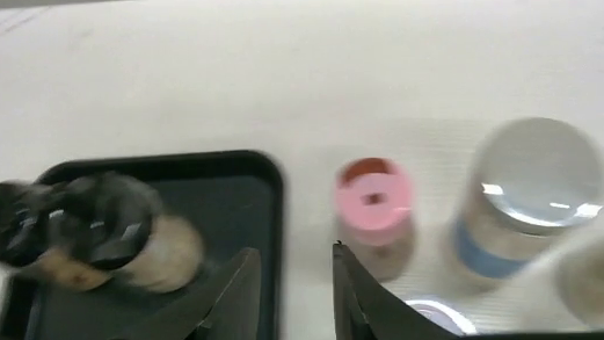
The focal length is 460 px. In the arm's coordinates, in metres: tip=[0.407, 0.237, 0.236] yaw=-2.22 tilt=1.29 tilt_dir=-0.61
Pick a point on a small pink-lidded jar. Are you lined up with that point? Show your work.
Small pink-lidded jar: at (373, 188)
Where the gripper would land if it went straight down: (354, 337)
Offset right in the image ≈ 0.025 m
Offset up in the image ≈ 0.071 m
Image right, in the arm's axes = (cos(yaw), sin(yaw)) = (cos(-2.22), sin(-2.22)) = (-0.605, -0.797)
Image up, in the arm's axes = (-sin(yaw), cos(yaw)) = (0.797, -0.605)
Move = offset right · image right + offset up · image up = 0.025 · (-0.605, -0.797) + 0.071 · (0.797, -0.605) = (0.041, -0.063) m
New position = tip + move = (0.407, 0.237) + (0.041, -0.063) = (0.448, 0.174) m
Length of the move = √(0.041² + (-0.063)²) = 0.075 m
Lined up (within 0.02 m)? 0.075 ≥ 0.02, so no
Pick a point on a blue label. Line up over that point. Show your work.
Blue label: at (489, 266)
Where the gripper would land if it went straight down: (354, 337)
Offset right in the image ≈ 0.091 m
Offset up in the image ≈ 0.030 m
Image right, in the arm's axes = (cos(yaw), sin(yaw)) = (cos(-2.22), sin(-2.22)) = (-0.605, -0.797)
Image up, in the arm's axes = (-sin(yaw), cos(yaw)) = (0.797, -0.605)
Move = offset right · image right + offset up · image up = 0.091 · (-0.605, -0.797) + 0.030 · (0.797, -0.605) = (-0.031, -0.091) m
New position = tip + move = (0.407, 0.237) + (-0.031, -0.091) = (0.376, 0.146) m
Length of the move = √((-0.031)² + (-0.091)²) = 0.096 m
Lined up already (within 0.02 m)? 0.096 ≥ 0.02, so no
